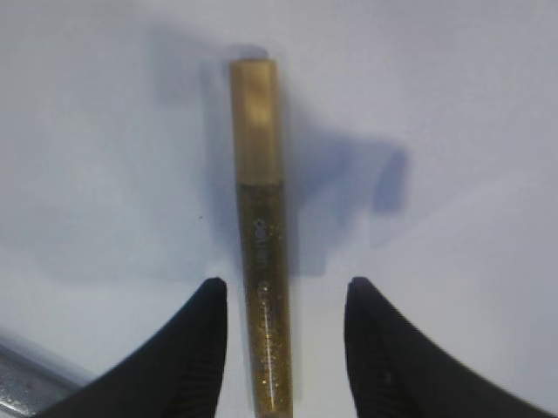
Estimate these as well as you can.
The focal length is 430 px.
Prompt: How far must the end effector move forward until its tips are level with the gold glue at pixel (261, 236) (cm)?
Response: 0.8 cm

